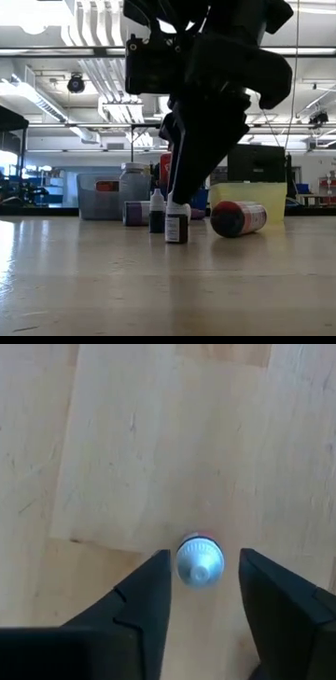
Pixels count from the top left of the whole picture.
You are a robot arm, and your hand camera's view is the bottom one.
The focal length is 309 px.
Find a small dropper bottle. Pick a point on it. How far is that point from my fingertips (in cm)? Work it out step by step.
Where the fingertips would meet: at (211, 566), depth ~ 10.9 cm
Small dropper bottle: at (197, 560), depth ~ 10.6 cm
Forward = object depth - fingertip depth = 10.6 - 10.9 = -0.3 cm
Right of the fingertips ~ -0.5 cm
Down from the fingertips ~ -0.2 cm
Total distance = sqrt(forward**2 + right**2 + down**2) = sqrt((-0.3)**2 + (-0.5)**2 + (-0.2)**2) = 0.6 cm
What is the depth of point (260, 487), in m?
0.138
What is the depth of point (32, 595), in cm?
14.1
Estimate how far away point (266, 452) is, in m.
0.137
